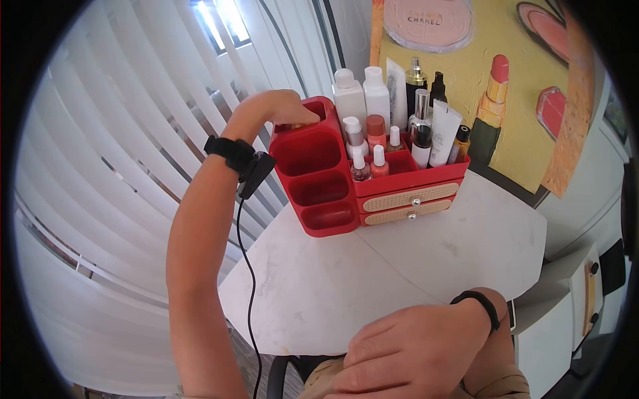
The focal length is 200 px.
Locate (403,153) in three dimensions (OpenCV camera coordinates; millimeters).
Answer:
(134, -97, 330)

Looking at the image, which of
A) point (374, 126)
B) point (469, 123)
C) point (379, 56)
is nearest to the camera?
point (374, 126)

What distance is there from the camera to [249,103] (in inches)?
7.93

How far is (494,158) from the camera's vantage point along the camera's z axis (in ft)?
1.810

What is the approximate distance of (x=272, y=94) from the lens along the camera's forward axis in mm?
220

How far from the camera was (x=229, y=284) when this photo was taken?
1.510 ft

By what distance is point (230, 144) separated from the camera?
0.674 ft

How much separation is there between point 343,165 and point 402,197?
123 mm

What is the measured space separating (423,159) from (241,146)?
280 mm

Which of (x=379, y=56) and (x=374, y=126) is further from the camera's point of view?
(x=379, y=56)

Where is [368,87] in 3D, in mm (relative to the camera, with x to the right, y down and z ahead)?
(67, -199, 287)

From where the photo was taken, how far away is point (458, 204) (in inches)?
16.91

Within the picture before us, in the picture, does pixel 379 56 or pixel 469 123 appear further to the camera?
pixel 379 56

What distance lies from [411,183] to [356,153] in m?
0.111

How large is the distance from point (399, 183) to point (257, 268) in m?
0.374

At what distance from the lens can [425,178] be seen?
32.0 centimetres

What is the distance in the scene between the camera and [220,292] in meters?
0.452

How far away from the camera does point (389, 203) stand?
1.203ft

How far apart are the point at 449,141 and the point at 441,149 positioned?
0.020 m

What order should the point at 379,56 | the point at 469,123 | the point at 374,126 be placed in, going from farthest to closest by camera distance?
the point at 379,56
the point at 469,123
the point at 374,126

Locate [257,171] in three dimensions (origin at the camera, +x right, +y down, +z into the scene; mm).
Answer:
(-94, -52, 262)

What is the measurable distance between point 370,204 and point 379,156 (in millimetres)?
97
